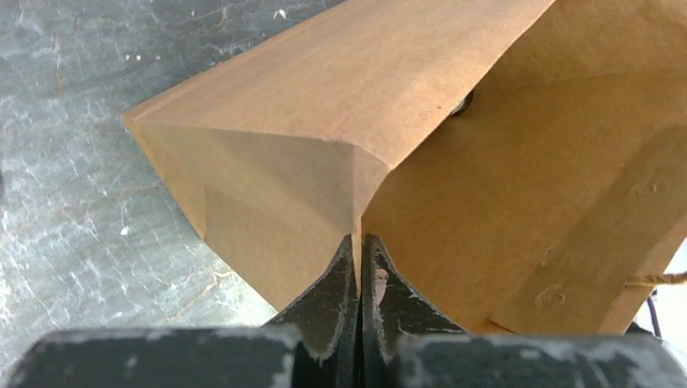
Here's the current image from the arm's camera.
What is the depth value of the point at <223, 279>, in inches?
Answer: around 15.6in
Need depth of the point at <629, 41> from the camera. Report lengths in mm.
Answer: around 253mm
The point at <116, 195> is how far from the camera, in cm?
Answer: around 35.3cm
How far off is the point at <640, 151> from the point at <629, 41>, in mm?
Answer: around 76mm
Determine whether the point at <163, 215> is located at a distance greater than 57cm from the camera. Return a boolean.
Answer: false
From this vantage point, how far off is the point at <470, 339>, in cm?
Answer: around 3.3cm
